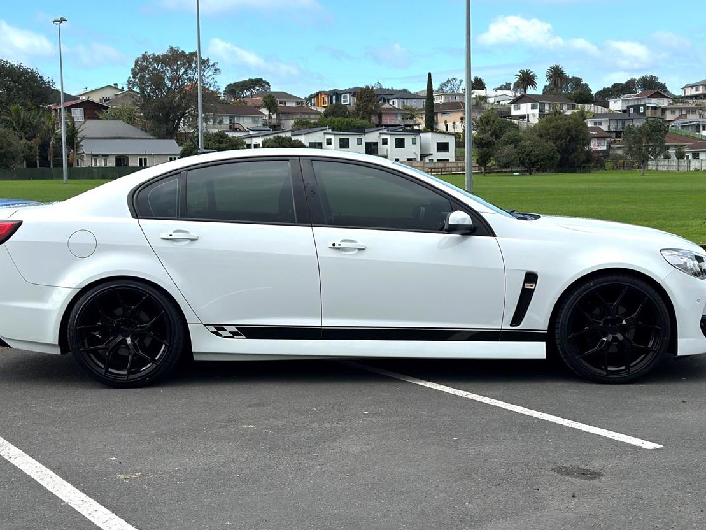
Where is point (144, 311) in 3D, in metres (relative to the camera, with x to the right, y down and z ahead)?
(-1.38, 0.31, 5.94)

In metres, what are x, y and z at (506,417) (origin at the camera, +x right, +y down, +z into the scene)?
(0.89, 0.89, 5.21)

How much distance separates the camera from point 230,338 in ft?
19.5

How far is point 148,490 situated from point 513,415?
7.33 feet

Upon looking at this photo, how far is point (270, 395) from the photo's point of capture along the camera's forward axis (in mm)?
5798

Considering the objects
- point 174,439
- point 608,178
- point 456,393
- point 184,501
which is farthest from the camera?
point 608,178

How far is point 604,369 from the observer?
5986 mm

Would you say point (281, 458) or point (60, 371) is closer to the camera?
point (281, 458)

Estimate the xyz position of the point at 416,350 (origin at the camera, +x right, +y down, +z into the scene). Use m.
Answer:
(0.42, 0.56, 5.91)

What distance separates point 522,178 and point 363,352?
70702 millimetres

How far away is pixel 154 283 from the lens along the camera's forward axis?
5.90 metres

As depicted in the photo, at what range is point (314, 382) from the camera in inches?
242

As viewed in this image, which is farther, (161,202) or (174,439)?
(161,202)

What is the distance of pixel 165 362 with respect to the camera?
19.5 ft

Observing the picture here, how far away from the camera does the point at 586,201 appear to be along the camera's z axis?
104 ft

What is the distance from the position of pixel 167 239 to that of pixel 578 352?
284cm

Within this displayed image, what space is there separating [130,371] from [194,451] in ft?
4.86

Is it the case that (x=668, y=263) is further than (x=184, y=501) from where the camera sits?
Yes

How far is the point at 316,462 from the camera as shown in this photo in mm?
4434

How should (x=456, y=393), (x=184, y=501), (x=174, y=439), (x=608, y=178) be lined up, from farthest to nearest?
(x=608, y=178) > (x=456, y=393) > (x=174, y=439) > (x=184, y=501)

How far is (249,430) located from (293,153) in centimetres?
208

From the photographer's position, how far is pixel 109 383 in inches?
234

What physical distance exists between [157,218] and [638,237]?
3.26 meters
